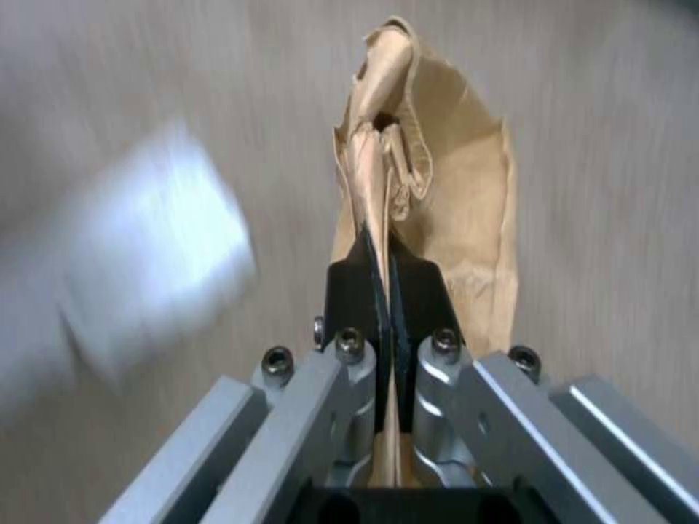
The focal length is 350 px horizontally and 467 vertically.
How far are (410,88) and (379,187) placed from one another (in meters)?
0.031

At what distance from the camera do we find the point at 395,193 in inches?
5.12

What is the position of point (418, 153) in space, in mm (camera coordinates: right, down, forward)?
(26, -31, 136)

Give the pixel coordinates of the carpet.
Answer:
(619, 183)

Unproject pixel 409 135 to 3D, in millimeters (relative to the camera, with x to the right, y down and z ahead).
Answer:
(23, -36, 136)

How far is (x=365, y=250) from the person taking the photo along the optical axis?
0.119 m

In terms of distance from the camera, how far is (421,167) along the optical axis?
13.7 cm

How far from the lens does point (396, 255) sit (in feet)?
0.389

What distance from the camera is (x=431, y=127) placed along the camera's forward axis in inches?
5.60

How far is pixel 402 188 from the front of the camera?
13.1 cm

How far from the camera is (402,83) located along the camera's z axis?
0.129 m

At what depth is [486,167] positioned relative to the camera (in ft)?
0.495

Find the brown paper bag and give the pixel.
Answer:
(437,212)
